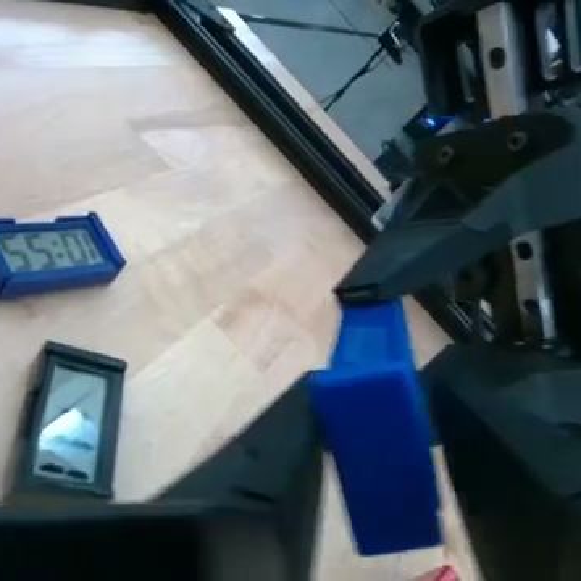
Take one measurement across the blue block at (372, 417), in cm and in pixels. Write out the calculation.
Actual size ≈ 5.4 cm
Endpoints: (345, 305), (405, 551)
Size in the image = √((405 - 345)² + (551 - 305)²) = 253 px
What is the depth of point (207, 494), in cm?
5.9
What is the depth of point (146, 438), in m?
0.233
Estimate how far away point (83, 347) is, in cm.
23.7
